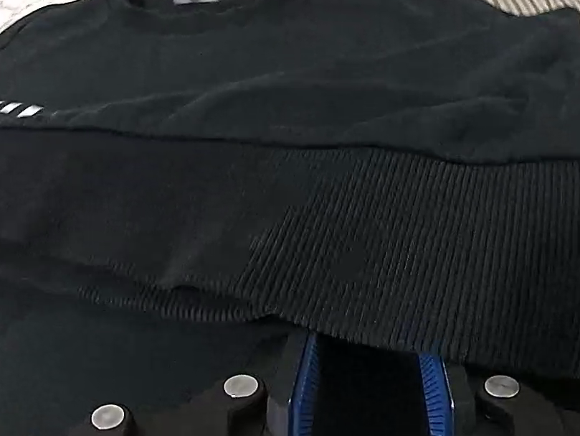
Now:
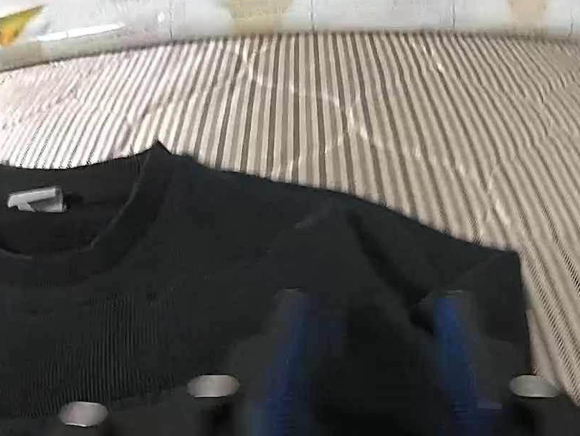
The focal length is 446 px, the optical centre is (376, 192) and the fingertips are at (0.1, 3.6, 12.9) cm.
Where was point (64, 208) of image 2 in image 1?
out of view
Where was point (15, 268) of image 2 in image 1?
[176, 22]
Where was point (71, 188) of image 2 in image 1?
out of view
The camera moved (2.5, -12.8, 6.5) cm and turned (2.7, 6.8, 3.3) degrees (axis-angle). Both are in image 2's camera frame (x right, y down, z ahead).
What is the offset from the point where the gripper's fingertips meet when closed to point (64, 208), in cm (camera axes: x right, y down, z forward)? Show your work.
In image 1: out of view, so can't triangulate
Depth by eye: about 20.8 cm
Right of the camera: about -17.7 cm
Down from the camera: about 0.9 cm
Offset = (right, down, depth) - fingertips = (-17.7, 0.9, 20.8) - (0.1, 3.6, 12.9) = (-17.8, -2.7, 7.9) cm
Between the fingers? no
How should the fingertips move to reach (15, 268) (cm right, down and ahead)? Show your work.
In image 1: (176, 22)
Lens distortion: too large to triangulate
Depth by eye: about 17.2 cm
Right of the camera: about -18.7 cm
Down from the camera: about 3.9 cm
Offset = (right, down, depth) - fingertips = (-18.7, 3.9, 17.2) - (0.1, 3.6, 12.9) = (-18.8, 0.3, 4.3) cm
Between the fingers? no
